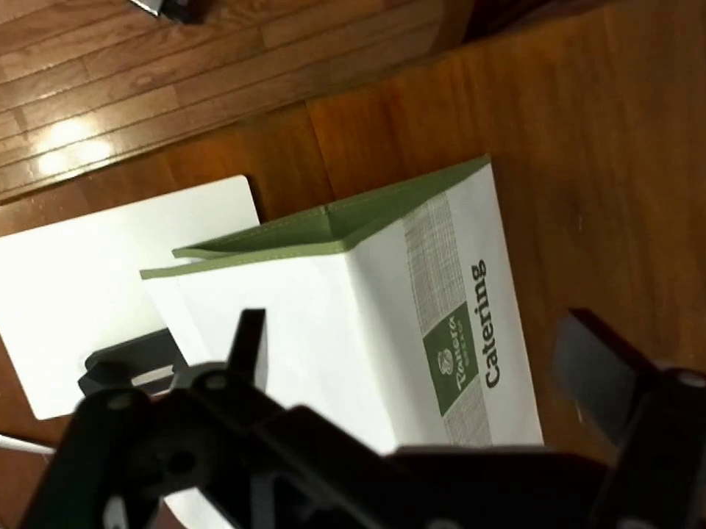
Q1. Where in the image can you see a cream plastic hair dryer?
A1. I can't spot any cream plastic hair dryer.

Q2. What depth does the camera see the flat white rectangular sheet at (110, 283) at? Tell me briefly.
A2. Estimated at 53.4 cm.

